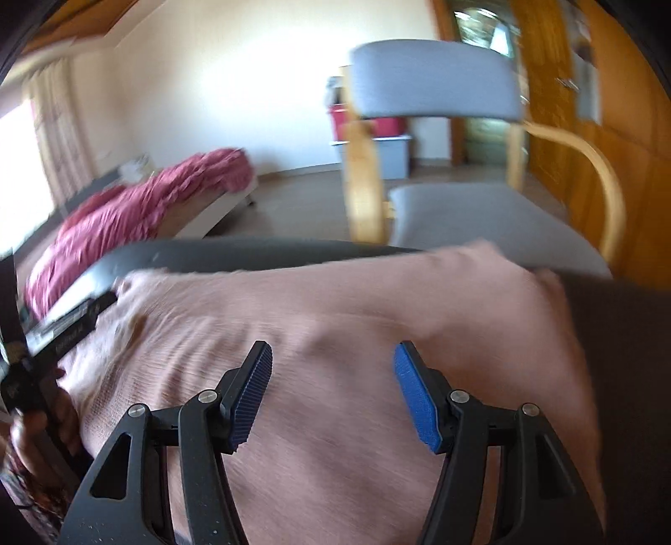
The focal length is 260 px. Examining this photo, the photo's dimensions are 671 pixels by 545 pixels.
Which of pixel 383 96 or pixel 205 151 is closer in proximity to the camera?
pixel 383 96

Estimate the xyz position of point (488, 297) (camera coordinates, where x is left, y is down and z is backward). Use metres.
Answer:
(-0.105, 0.011, -0.150)

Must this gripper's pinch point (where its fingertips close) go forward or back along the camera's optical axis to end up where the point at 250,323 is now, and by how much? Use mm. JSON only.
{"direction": "forward", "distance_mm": 39}

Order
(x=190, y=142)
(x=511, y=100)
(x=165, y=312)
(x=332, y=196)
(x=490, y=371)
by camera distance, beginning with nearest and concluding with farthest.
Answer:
(x=490, y=371)
(x=165, y=312)
(x=511, y=100)
(x=332, y=196)
(x=190, y=142)

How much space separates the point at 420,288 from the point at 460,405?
0.356 ft

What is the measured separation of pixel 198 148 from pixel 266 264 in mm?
2953

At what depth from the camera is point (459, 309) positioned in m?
0.15

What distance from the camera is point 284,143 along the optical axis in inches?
87.33

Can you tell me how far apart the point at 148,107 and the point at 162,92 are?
33.2 centimetres

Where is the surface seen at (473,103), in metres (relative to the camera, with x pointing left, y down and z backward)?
(-0.361, -0.451, -0.468)

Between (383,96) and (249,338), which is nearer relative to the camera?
(249,338)

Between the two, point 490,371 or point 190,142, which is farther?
point 190,142

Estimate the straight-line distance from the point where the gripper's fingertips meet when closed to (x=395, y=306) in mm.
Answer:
56

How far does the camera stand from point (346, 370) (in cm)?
13.1

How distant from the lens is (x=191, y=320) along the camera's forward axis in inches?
7.03

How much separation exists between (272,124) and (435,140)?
1498mm

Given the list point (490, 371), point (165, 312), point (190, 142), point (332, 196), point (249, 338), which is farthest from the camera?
point (190, 142)

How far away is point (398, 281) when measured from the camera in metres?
0.18

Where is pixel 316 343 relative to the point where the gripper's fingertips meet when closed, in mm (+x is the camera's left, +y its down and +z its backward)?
(9, -1, -16)

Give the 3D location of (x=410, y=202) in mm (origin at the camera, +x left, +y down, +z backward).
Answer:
(-176, -174, -540)

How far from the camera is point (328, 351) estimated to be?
0.14 meters

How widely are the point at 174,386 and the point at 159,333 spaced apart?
0.07 meters

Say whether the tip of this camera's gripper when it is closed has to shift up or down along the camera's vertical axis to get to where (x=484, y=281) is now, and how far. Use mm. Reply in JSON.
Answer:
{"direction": "up", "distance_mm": 36}

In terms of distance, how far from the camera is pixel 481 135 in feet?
7.52

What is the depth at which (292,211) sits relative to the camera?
5.776 feet

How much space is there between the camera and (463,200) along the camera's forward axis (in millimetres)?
504

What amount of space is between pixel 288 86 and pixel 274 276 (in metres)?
2.40
